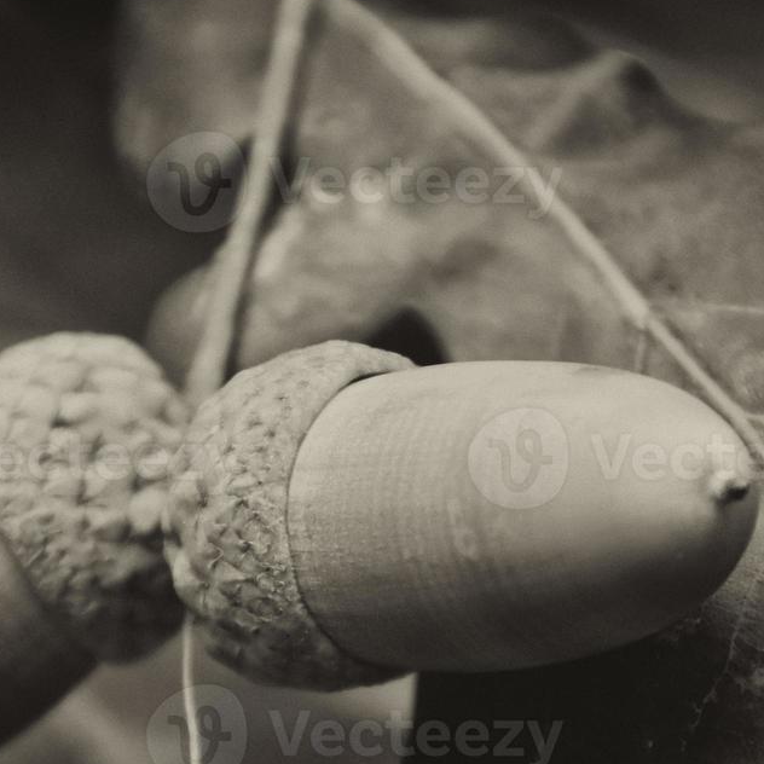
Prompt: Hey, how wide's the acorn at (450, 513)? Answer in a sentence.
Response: The acorn at (450, 513) is roughly 0.6 inches across.

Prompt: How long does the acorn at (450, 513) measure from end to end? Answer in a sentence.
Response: At full length, the acorn at (450, 513) measures close to 1.1 inches.

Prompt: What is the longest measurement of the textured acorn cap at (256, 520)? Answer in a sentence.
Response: Measured along its longest side, the textured acorn cap at (256, 520) is about 0.7 inches.

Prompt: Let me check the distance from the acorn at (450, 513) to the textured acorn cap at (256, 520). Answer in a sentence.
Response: The textured acorn cap at (256, 520) lies at a distance from the acorn at (450, 513) of about 0.5 inches.

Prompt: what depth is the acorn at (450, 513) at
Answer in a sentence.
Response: From the viewpoint of this photo, the acorn at (450, 513) is 3.6 inches away.

